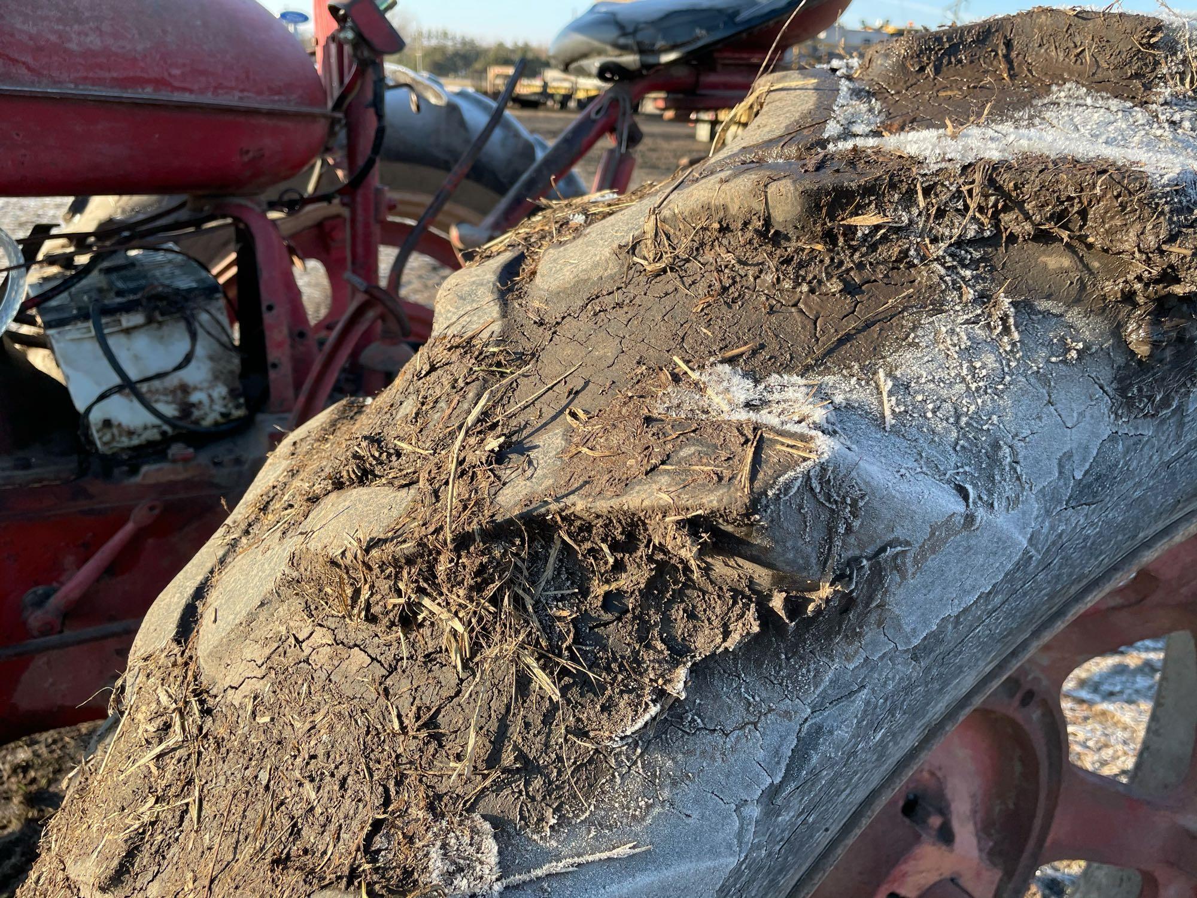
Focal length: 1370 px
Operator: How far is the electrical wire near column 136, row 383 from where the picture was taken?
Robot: Roughly 5.0 feet.
